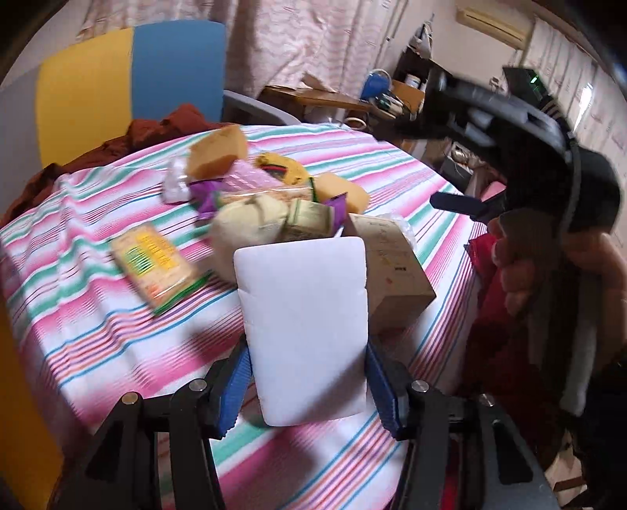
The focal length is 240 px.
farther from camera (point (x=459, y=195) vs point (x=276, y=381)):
point (x=459, y=195)
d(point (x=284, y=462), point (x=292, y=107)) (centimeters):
101.4
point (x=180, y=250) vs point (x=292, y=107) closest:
point (x=180, y=250)
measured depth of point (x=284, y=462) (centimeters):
11.6
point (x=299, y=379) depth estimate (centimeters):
10.7
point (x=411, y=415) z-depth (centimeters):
6.4
